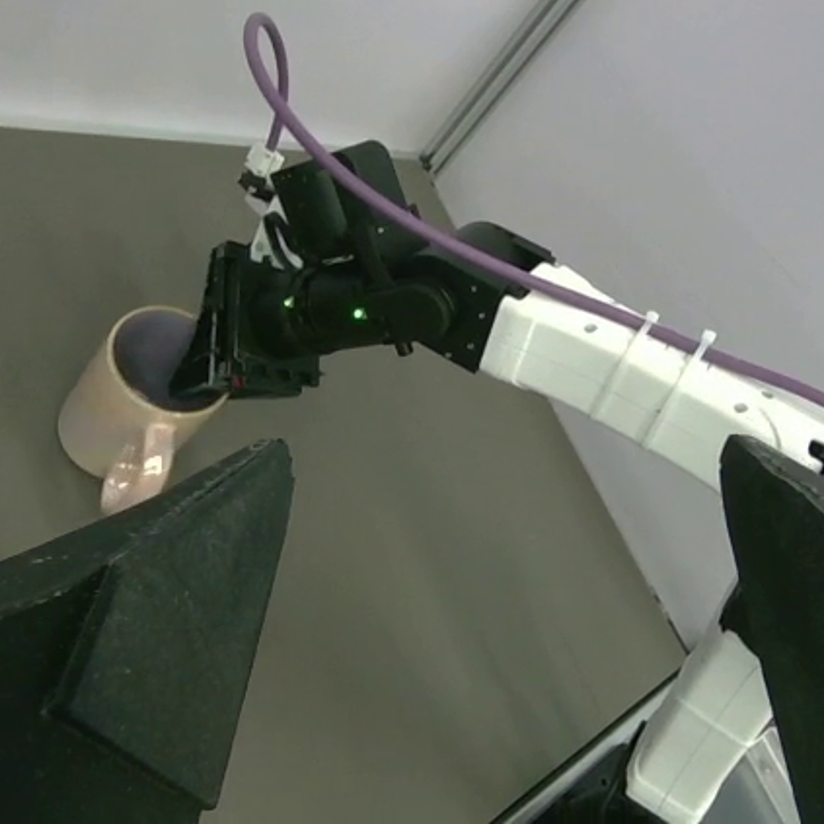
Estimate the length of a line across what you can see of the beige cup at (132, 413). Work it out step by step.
Physical span ≈ 12.7 cm
Endpoints: (90, 473), (192, 332)
Apparent span = √((192 - 90)² + (473 - 332)²) = 174 px
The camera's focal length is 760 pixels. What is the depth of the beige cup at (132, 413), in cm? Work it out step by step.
Distance = focal length × physical span / apparent span = 760 × 12.7 / 174 = 55.5 cm
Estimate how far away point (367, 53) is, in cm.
85.1
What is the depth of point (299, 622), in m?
0.598
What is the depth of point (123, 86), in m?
0.731
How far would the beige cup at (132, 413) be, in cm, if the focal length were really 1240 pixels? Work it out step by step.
Distance = focal length × physical span / apparent span = 1240 × 12.7 / 174 = 90.5 cm
